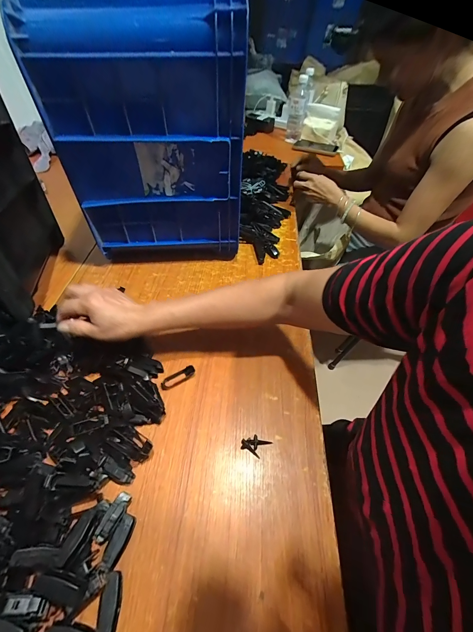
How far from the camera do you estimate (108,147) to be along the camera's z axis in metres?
0.420

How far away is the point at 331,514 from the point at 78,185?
2.039 feet

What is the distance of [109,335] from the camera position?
37.5cm

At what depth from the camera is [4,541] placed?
28.4 centimetres

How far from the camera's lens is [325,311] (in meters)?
0.323

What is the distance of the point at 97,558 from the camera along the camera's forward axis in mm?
302

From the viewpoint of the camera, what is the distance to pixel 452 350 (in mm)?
194

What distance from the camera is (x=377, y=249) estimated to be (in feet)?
2.583

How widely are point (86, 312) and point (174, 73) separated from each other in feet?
1.178

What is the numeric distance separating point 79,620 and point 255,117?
154.2cm

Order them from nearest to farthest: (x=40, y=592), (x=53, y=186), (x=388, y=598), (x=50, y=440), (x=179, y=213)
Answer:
(x=388, y=598)
(x=40, y=592)
(x=50, y=440)
(x=179, y=213)
(x=53, y=186)

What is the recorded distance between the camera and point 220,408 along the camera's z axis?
41.5cm

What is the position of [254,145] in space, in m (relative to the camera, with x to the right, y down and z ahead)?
(0.077, -0.737, 1.133)

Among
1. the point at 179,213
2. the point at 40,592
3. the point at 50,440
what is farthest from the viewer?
the point at 179,213

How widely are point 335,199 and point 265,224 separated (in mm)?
193

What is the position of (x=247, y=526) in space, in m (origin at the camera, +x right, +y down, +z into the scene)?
(0.012, 0.245, 0.328)

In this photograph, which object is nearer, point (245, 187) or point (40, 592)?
point (40, 592)

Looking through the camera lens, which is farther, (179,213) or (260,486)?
(179,213)

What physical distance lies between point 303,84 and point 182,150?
908 millimetres

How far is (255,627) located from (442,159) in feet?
2.647

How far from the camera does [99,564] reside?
0.970 feet

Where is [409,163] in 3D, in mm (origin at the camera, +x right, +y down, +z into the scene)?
(419, -370, 655)

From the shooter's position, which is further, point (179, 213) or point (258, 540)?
point (179, 213)
